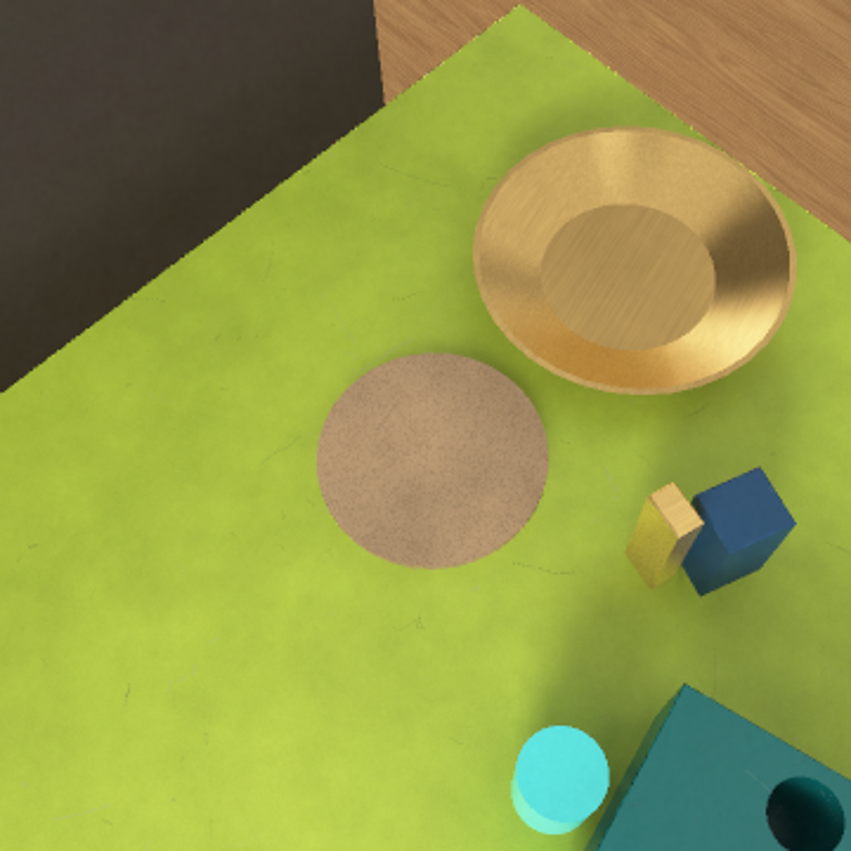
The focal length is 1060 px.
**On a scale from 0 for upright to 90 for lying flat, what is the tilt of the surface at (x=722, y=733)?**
90°.

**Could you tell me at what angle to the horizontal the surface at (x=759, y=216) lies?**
35°.

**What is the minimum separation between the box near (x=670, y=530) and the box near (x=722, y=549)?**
0.5 cm.

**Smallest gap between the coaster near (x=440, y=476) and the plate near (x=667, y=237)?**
1.9 cm.

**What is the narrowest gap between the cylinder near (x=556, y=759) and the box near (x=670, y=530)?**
7.6 cm.

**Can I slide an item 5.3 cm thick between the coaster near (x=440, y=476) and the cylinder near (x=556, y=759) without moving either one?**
Yes.

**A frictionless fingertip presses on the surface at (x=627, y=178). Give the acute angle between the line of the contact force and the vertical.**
32°.

